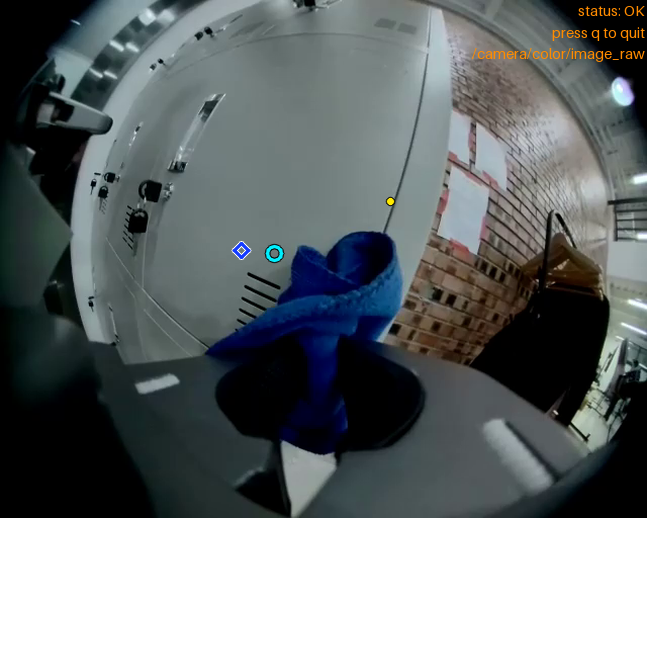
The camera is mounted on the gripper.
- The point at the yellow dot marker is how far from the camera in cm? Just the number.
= 10
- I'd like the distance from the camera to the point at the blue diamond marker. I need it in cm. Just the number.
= 11
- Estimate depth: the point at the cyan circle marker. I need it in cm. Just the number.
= 11
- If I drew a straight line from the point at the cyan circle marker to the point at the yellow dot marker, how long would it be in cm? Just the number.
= 9
